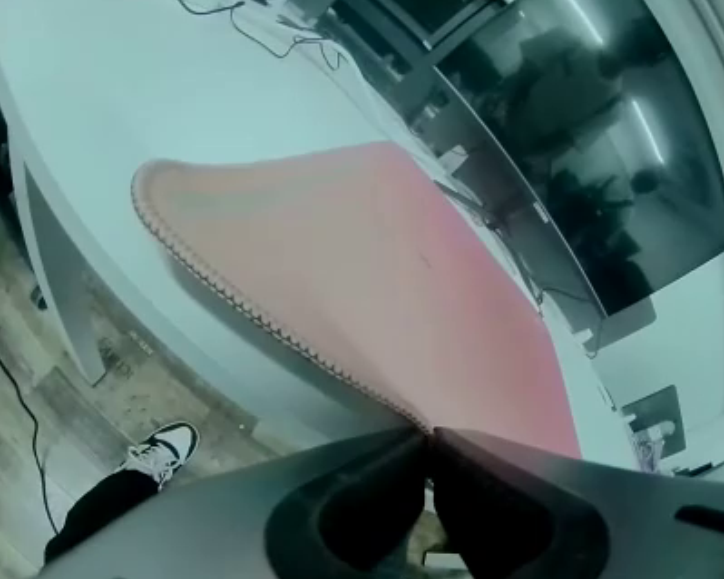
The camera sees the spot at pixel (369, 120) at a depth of 376 mm.
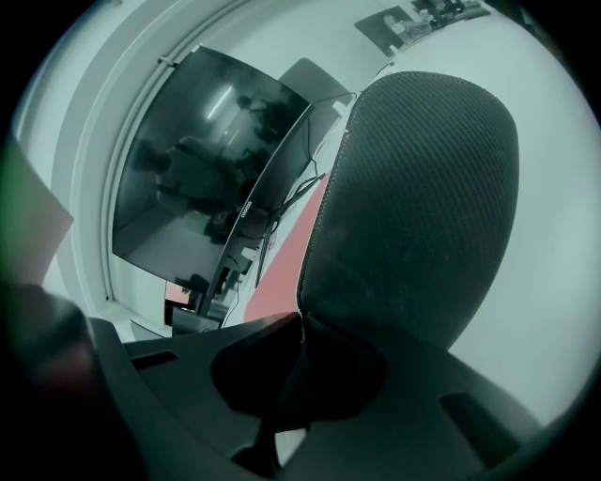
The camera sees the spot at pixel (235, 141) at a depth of 262 mm.
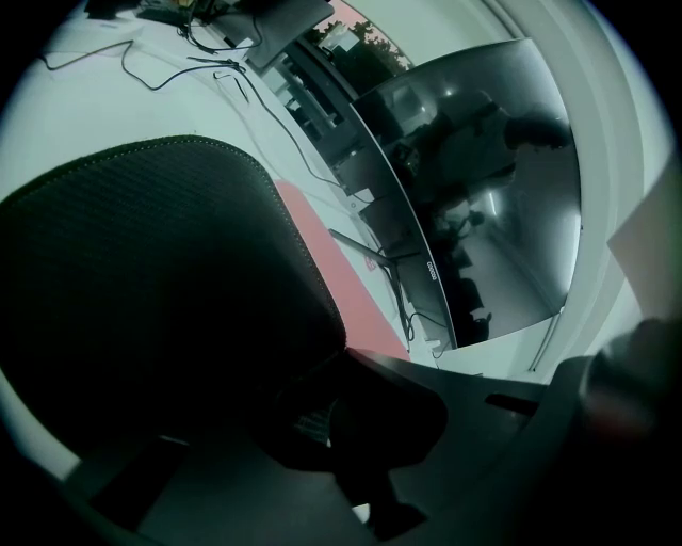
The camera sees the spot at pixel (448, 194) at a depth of 204 mm.
